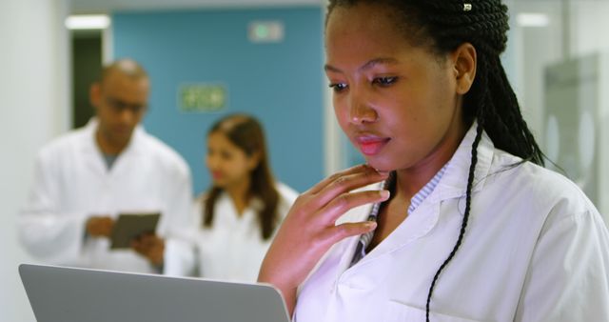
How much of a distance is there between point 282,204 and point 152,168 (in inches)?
20.8

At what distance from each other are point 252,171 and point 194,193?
1.78 meters

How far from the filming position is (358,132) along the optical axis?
3.00 ft

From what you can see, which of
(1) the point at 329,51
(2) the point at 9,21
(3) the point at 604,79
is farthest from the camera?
(2) the point at 9,21

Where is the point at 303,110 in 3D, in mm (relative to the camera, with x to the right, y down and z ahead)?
(-9, -316, 4250)

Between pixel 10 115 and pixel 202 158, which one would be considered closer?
pixel 10 115

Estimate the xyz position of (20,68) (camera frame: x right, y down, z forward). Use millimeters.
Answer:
(-1230, -402, 2906)

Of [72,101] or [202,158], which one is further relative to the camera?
[72,101]

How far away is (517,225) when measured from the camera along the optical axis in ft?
2.75

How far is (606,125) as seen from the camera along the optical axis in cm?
231

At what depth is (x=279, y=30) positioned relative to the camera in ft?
13.9

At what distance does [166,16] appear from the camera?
14.1ft

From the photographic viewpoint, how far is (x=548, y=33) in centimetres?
248

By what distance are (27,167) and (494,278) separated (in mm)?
2595

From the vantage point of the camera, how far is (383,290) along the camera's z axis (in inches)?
35.9

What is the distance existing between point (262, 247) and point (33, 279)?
1712 millimetres

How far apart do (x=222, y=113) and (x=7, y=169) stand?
175cm

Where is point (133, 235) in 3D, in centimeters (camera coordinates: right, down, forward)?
(-58, 25, 228)

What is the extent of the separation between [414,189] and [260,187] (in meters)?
1.64

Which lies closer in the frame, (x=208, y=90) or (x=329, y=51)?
(x=329, y=51)

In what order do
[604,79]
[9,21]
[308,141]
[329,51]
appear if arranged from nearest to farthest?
1. [329,51]
2. [604,79]
3. [9,21]
4. [308,141]

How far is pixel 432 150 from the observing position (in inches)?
38.2

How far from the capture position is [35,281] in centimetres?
79
